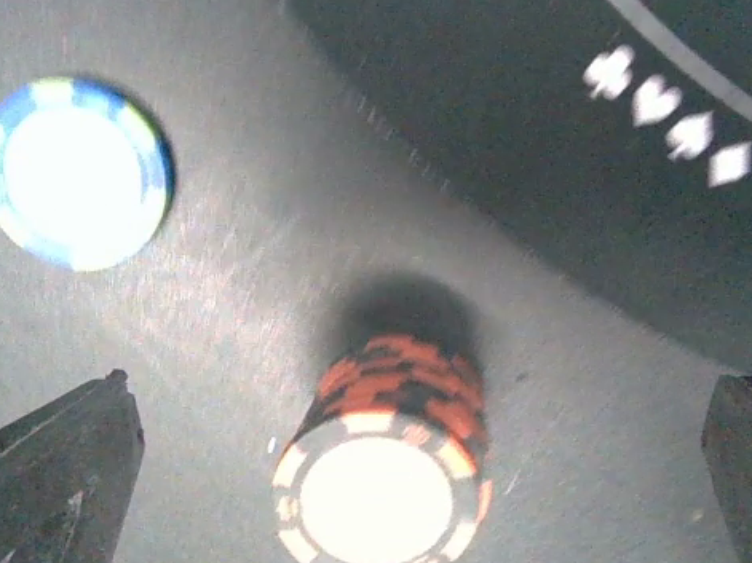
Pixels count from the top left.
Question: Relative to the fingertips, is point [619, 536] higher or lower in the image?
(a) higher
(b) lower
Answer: b

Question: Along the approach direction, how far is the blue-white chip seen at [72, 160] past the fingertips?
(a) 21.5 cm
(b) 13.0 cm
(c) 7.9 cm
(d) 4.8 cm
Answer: d

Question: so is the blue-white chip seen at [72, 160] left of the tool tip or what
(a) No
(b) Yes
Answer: b

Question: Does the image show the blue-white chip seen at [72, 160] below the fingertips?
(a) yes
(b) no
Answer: b

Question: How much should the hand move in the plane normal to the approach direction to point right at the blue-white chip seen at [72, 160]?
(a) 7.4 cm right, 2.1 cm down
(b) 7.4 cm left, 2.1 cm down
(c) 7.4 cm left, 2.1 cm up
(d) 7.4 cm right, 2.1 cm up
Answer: c

